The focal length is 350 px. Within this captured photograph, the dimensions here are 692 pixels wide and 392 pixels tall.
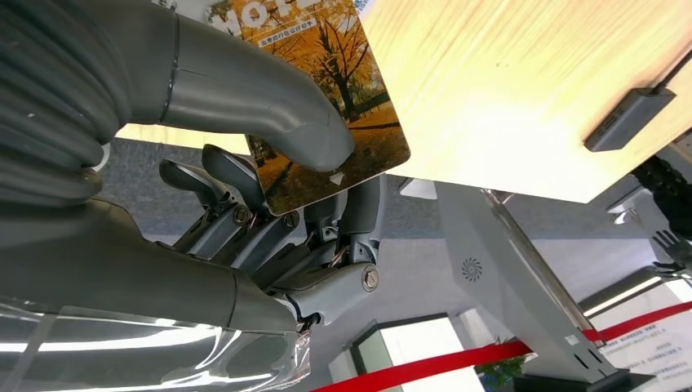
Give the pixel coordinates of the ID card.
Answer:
[368, 90]

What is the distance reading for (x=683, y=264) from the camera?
1439 mm
